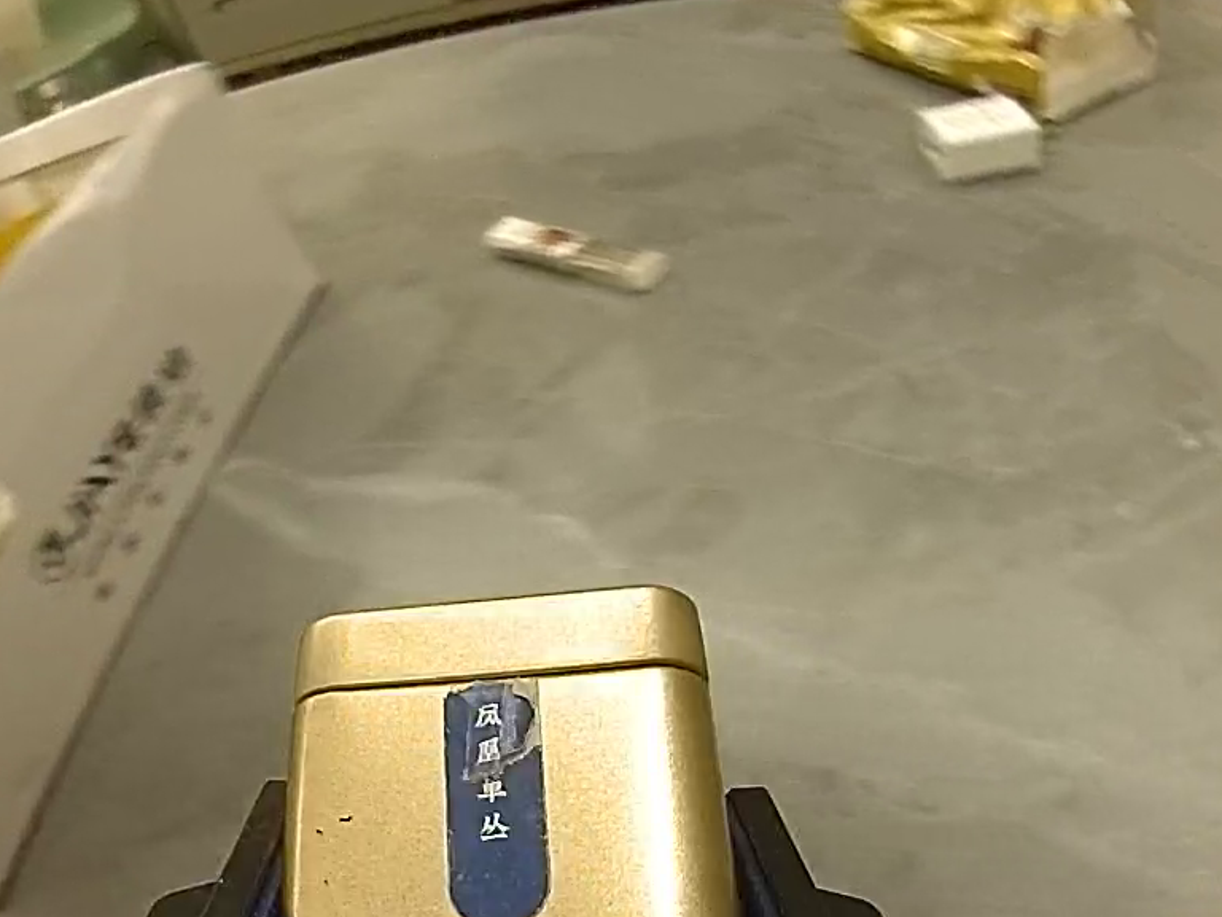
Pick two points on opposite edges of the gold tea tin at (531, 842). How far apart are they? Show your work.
Actual size ≈ 4.5 cm
Edges: (285, 851), (727, 836)
Size in the image = √((727 − 285)² + (851 − 836)²) = 442 px
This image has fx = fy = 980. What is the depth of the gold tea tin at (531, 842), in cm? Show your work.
Depth = focal length × actual size / size in the image = 980 × 4.5 / 442 = 10.0 cm
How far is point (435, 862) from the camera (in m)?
0.09
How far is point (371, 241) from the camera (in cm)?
45.1
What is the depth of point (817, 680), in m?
0.23
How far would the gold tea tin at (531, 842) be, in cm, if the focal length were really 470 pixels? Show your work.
Depth = focal length × actual size / size in the image = 470 × 4.5 / 442 = 4.8 cm
